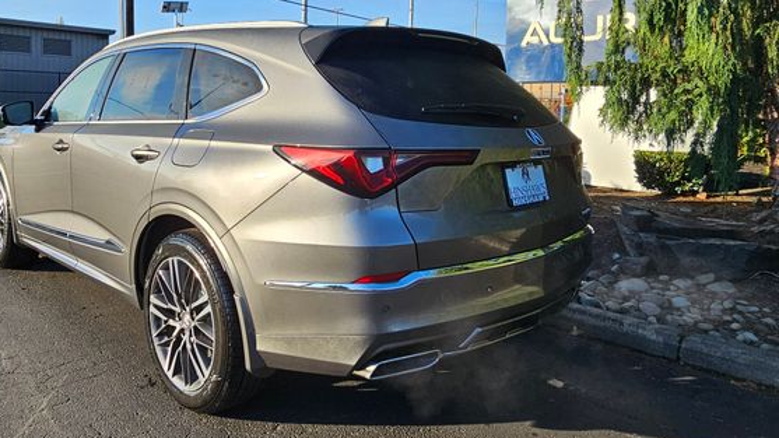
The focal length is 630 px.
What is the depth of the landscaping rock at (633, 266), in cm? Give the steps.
Endpoints: (620, 266), (650, 267)
True size ≈ 22.8 cm
Apparent size = √((650 − 620)² + (267 − 266)²) = 30 px
Distance from the camera = focal length × true size / apparent size = 630 × 22.8 / 30 = 478.8 cm
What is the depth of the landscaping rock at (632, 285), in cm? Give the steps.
Endpoints: (614, 287), (648, 284)
True size ≈ 24.3 cm
Apparent size = √((648 − 614)² + (287 − 284)²) = 34 px
Distance from the camera = focal length × true size / apparent size = 630 × 24.3 / 34 = 450.3 cm
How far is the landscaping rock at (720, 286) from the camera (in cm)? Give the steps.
Endpoints: (705, 286), (735, 288)
True size ≈ 20.8 cm
Apparent size = √((735 − 705)² + (288 − 286)²) = 30 px
Distance from the camera = focal length × true size / apparent size = 630 × 20.8 / 30 = 436.8 cm
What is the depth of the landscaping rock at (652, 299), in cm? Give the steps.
Endpoints: (639, 297), (665, 299)
True size ≈ 17.3 cm
Apparent size = √((665 − 639)² + (299 − 297)²) = 26 px
Distance from the camera = focal length × true size / apparent size = 630 × 17.3 / 26 = 419.2 cm
